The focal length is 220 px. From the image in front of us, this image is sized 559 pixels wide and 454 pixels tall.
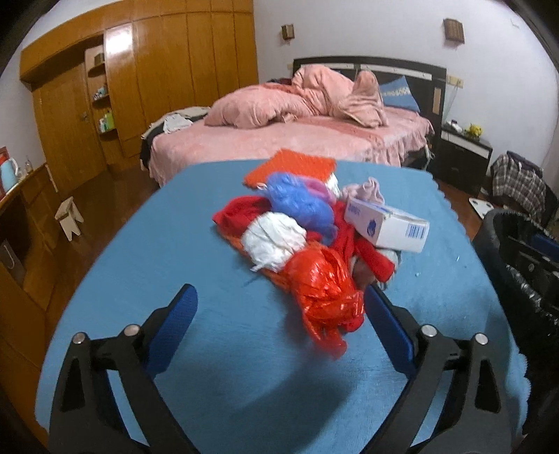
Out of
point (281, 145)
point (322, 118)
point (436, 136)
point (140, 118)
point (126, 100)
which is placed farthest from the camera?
point (140, 118)

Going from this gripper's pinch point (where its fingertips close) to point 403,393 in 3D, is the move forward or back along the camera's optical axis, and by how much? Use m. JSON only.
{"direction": "back", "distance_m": 0.091}

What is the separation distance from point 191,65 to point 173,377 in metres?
3.325

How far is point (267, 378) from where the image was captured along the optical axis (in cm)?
13.8

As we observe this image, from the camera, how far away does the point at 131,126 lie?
2025 millimetres

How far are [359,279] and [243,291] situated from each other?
0.367ft

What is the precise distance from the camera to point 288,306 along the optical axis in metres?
0.191

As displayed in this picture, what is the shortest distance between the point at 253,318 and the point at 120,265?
0.211m

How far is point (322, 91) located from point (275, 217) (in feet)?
3.980

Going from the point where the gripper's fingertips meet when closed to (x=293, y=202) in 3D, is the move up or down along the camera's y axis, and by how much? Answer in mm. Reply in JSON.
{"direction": "up", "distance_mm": 62}

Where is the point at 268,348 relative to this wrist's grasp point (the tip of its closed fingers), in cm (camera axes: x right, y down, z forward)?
(-1.1, 6.4, 2.9)

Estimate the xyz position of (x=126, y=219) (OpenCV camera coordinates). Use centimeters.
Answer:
(-120.9, -8.4, 137.1)

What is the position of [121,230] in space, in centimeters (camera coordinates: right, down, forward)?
(-28.4, 0.1, 30.6)

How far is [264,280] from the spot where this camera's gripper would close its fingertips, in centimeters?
9.0

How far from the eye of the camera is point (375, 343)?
5.98 inches

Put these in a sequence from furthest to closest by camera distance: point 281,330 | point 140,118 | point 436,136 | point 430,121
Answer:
point 140,118 > point 430,121 > point 436,136 > point 281,330

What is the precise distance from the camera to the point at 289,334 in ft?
0.553

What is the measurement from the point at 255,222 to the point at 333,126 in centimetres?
92.7

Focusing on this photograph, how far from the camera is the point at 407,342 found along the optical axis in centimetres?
6.0

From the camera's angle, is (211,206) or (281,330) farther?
(211,206)

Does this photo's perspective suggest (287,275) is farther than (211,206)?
No

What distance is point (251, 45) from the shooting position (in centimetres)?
249.9

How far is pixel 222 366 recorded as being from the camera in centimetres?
14.6

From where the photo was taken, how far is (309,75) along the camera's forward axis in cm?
110.1

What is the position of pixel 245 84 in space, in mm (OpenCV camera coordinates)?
(-576, -2343, 2865)

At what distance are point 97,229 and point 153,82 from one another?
79.14 inches

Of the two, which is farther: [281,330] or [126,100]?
[126,100]
